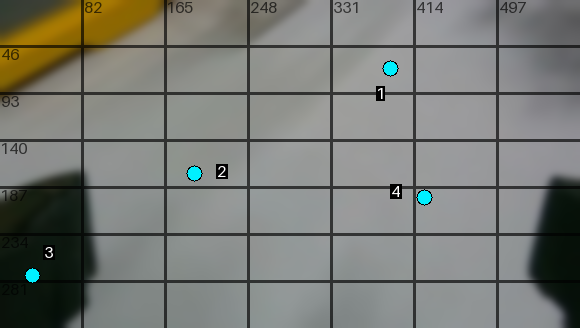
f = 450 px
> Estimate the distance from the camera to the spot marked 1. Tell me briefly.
About 0.294 m.
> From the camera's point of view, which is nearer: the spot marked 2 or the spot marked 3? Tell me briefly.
Looks like the spot marked 3.
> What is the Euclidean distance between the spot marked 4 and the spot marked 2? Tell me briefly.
Looks like 0.118 m.
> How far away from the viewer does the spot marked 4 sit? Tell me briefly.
0.229 m.
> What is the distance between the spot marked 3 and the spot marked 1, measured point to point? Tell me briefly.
My estimate is 0.263 m.
